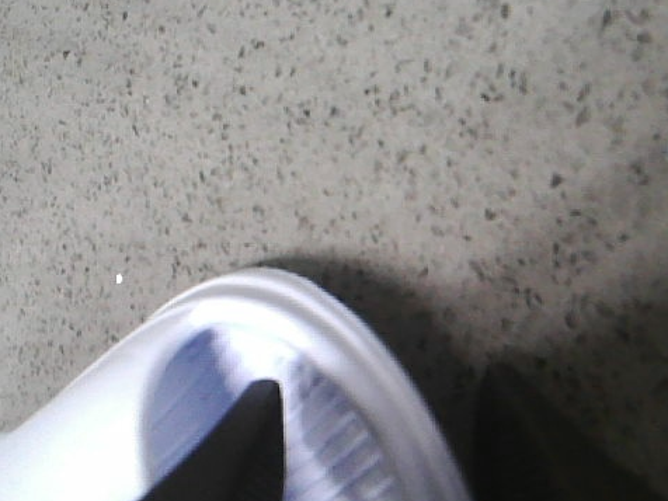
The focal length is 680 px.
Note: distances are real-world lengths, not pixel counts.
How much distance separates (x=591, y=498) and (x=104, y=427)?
0.314 ft

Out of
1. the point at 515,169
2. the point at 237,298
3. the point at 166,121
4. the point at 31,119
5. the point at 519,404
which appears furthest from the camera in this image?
the point at 31,119

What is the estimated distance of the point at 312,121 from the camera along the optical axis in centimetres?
15.8

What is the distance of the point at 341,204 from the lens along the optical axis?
15.2 centimetres

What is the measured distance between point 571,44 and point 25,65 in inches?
7.54

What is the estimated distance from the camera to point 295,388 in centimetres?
14.3

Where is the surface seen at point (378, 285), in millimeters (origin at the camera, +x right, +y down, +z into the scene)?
(9, 7, 145)

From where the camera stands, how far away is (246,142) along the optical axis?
172 millimetres

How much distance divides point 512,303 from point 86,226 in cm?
14.1

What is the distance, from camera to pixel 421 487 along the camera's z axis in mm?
120

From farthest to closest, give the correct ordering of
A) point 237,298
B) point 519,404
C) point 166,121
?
point 166,121 > point 237,298 > point 519,404

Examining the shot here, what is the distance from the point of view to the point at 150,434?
0.159 m

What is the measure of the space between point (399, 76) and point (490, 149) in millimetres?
28

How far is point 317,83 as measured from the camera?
15.8 cm

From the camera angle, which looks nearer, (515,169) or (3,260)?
(515,169)

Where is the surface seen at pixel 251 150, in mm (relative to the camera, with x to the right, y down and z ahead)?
(-20, -25, 171)

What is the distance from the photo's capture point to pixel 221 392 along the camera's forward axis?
0.162 metres

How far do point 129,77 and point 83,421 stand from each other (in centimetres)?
10.6

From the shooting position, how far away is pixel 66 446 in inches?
5.35

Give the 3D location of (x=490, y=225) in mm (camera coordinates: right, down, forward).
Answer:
(30, -5, 129)

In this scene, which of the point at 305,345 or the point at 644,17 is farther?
the point at 305,345

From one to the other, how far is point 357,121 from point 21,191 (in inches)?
5.54
